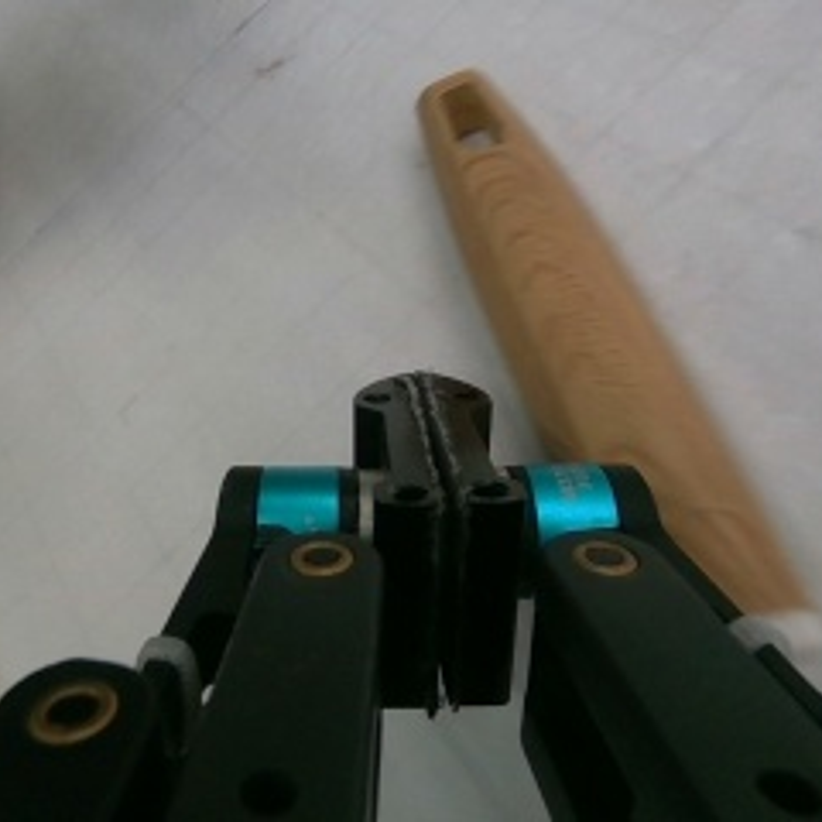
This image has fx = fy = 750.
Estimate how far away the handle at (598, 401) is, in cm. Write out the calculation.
Physical size: about 2.5 cm
Edge pixels: (538, 436), (678, 356)
Size in the image = sqrt((678 - 538)^2 + (436 - 356)^2) = 161 px
Depth = focal length * physical size / size in the image = 750 * 2.5 / 161 = 11.6 cm
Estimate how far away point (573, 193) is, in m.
0.137
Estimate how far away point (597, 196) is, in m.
0.137
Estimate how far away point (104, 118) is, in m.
0.233
